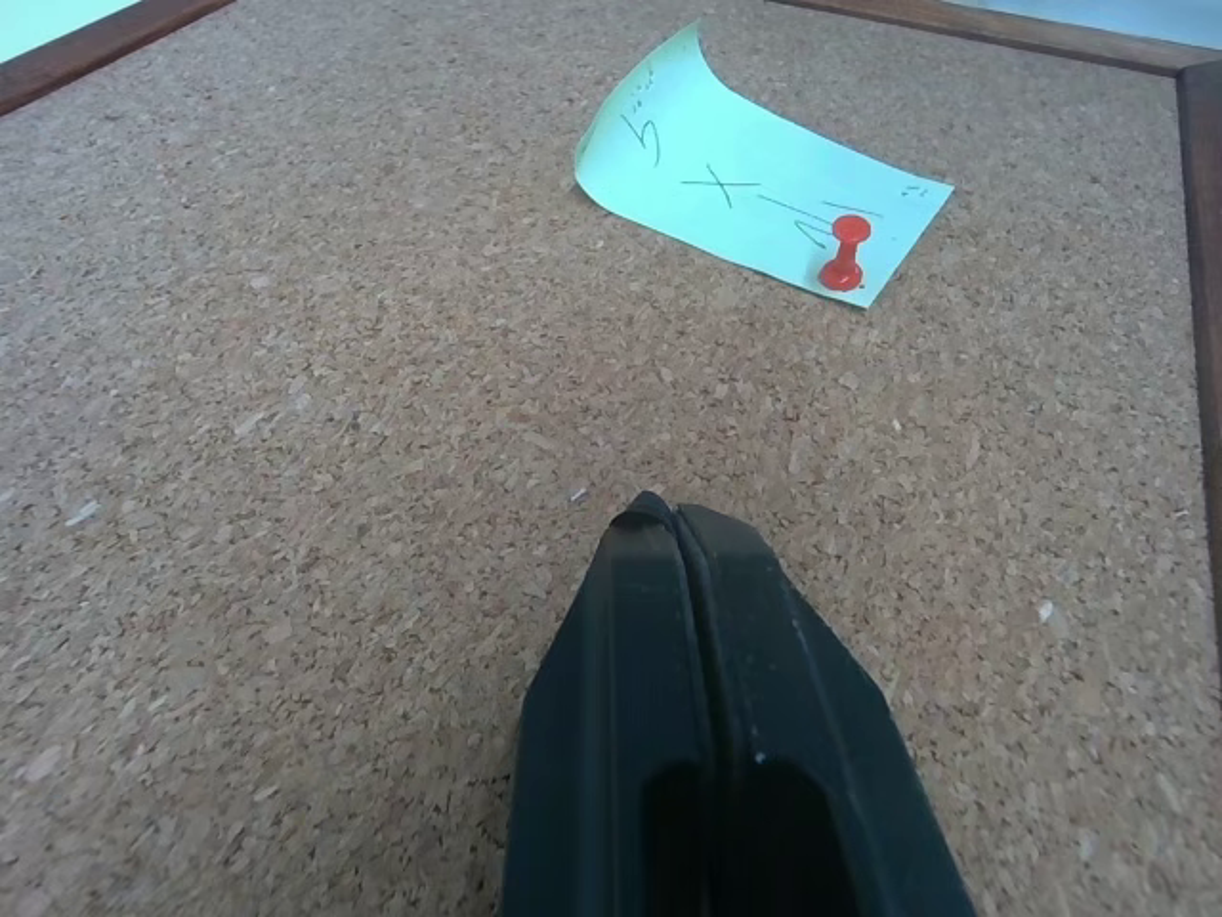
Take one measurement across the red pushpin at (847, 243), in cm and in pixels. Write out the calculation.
True size ≈ 1.4 cm
Endpoints: (837, 288), (855, 214)
Size in the image = √((855 − 837)² + (288 − 214)²) = 76 px
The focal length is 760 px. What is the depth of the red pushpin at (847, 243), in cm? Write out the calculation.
Depth = focal length × true size / size in the image = 760 × 1.4 / 76 = 14.0 cm
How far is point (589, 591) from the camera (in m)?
0.081
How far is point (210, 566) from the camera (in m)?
0.103
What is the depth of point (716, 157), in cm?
17.1
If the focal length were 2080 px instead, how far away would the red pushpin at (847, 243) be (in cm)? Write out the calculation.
Depth = focal length × true size / size in the image = 2080 × 1.4 / 76 = 38.3 cm
